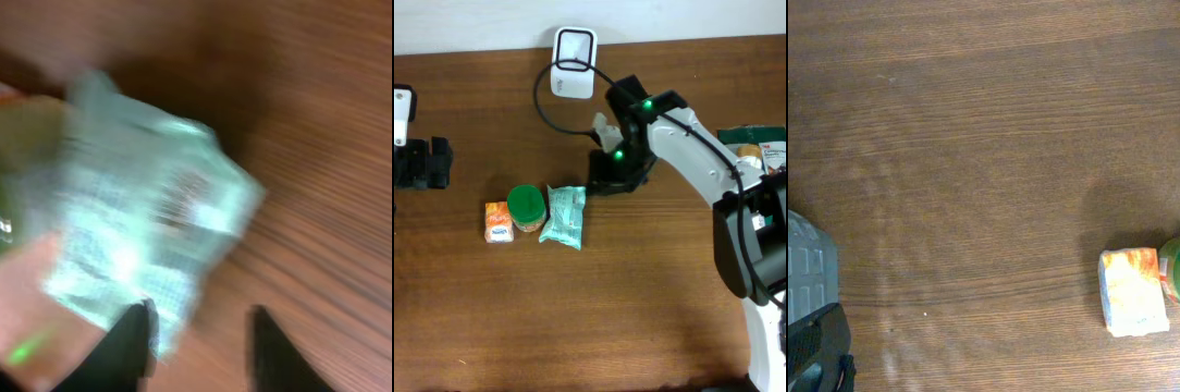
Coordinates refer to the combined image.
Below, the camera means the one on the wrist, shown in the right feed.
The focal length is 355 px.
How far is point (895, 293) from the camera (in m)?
0.360
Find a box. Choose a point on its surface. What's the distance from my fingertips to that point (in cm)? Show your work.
Where the fingertips would meet: pixel (1025, 322), depth ~ 9.5 cm
Box: pixel (1134, 291), depth ~ 31.9 cm
Ahead = object depth - fingertip depth = 31.9 - 9.5 = 22.4 cm
Right of the fingertips ~ 9.7 cm
Down from the fingertips ~ 5.1 cm
Straight-line distance = sqrt(ahead**2 + right**2 + down**2) = sqrt(22.4**2 + 9.7**2 + 5.1**2) = 24.9 cm
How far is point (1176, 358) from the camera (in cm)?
33.3
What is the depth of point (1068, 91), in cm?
38.7
